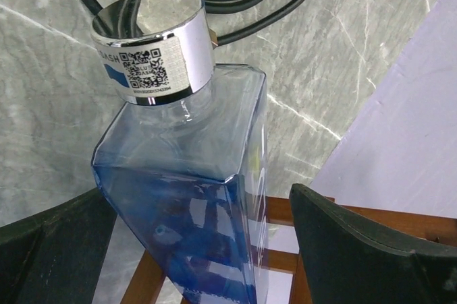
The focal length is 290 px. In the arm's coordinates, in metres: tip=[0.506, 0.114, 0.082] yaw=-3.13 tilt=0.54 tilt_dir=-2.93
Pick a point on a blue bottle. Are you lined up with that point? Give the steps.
Blue bottle: at (179, 160)
Spot straight below the gripper: (152, 116)
Offset right in the picture ≈ -0.018 m, after correcting for the viewing angle (in raw pixels, the point is right of the landing spot)
Offset up in the picture ≈ 0.051 m, after correcting for the viewing angle (in raw pixels, the point is below the landing spot)
Picture right, in the arm's axes = (cos(yaw), sin(yaw)) = (cos(-3.13), sin(-3.13)) = (-1.000, -0.012)
Picture up, in the arm's axes = (-sin(yaw), cos(yaw)) = (0.012, -1.000)
Move = offset right × picture right + offset up × picture up = -0.018 × (-1.000, -0.012) + 0.051 × (0.012, -1.000) = (0.019, -0.051) m
New position = tip + move = (0.506, 0.114) + (0.019, -0.051) = (0.525, 0.063) m
Distance to move = √(0.019² + (-0.051)²) = 0.054 m
Lined up (within 0.02 m)? 0.054 ≥ 0.02, so no
